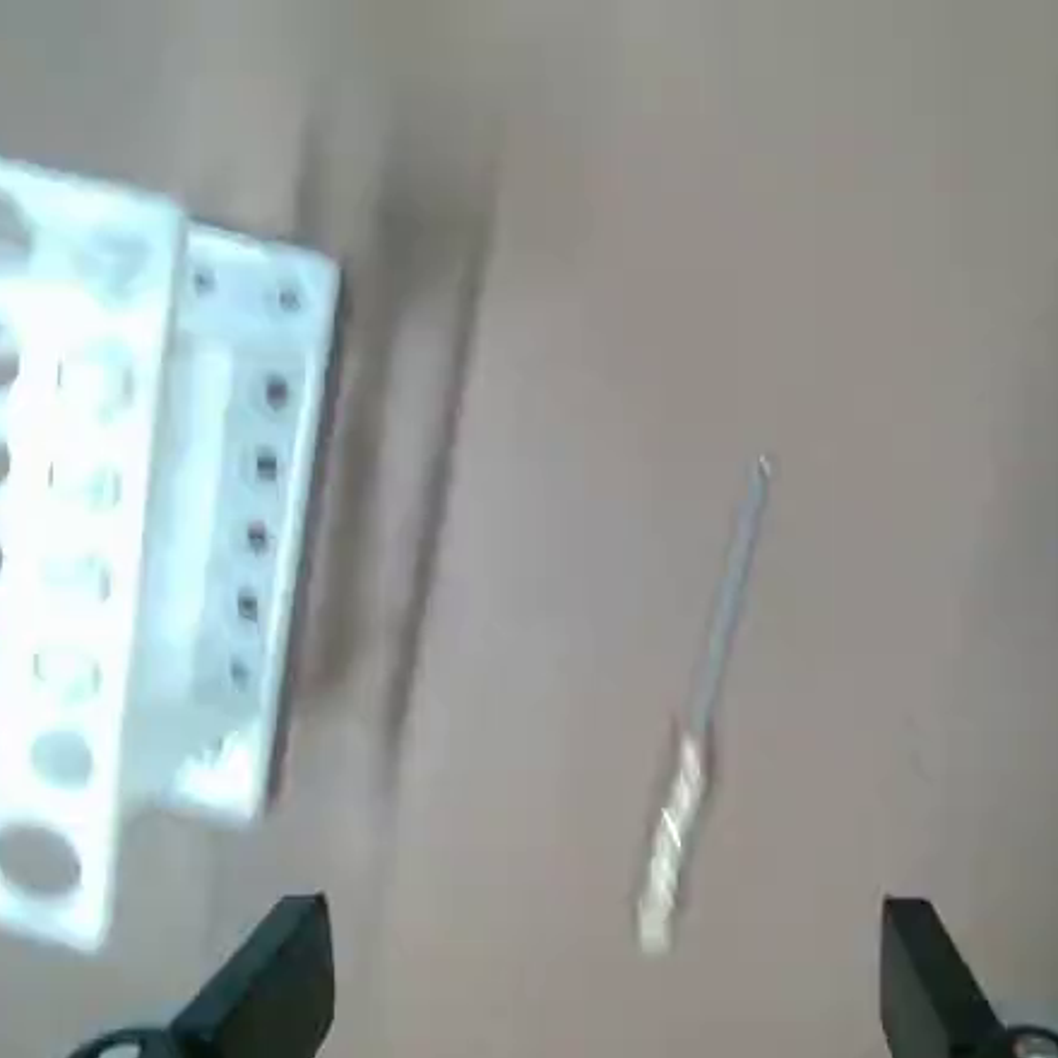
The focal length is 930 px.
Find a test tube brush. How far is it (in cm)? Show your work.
Location: (703, 708)
Edge pixels: (645, 953), (763, 457)
Size in pixels = √((763 − 645)² + (953 − 457)²) = 510 px
Physical size ≈ 20.0 cm
Distance = focal length × physical size ÷ size in pixels = 930 × 20.0 ÷ 510 = 36.5 cm
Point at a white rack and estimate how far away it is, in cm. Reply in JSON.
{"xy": [85, 518], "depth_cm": 26.2}
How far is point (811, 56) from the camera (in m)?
0.305
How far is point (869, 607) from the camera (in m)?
0.335
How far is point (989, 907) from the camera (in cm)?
35.0
